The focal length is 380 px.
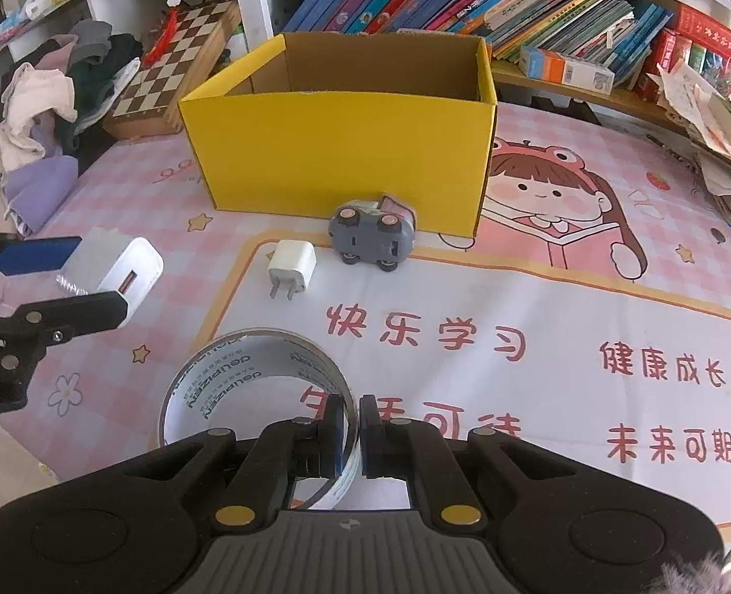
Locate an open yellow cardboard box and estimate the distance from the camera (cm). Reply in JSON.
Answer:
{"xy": [340, 140], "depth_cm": 25.5}

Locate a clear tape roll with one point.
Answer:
[257, 372]

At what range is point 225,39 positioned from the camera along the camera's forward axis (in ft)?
1.644

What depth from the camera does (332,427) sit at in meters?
0.101

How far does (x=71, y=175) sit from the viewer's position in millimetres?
387

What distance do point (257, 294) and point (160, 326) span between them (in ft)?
0.264

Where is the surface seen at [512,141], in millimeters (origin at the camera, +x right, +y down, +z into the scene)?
(175, -184, 406)

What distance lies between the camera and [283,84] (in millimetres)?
411

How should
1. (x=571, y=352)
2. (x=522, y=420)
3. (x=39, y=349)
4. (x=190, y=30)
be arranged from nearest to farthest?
(x=39, y=349), (x=522, y=420), (x=571, y=352), (x=190, y=30)

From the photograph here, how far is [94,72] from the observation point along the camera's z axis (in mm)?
448

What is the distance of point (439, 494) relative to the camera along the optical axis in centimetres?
6.3

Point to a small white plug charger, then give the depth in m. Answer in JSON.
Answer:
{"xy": [291, 269], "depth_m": 0.256}

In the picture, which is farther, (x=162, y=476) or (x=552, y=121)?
(x=552, y=121)

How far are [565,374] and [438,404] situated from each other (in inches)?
3.52

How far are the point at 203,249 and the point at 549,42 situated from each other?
57.6 cm

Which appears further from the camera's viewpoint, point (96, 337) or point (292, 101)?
point (96, 337)

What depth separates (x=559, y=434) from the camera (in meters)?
0.201

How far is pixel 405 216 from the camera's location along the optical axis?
274mm

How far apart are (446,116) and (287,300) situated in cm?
16.7

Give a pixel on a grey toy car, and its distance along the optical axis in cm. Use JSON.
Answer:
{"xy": [373, 235], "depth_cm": 26.6}

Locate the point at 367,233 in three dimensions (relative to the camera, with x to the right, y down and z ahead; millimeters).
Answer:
(2, -45, 267)
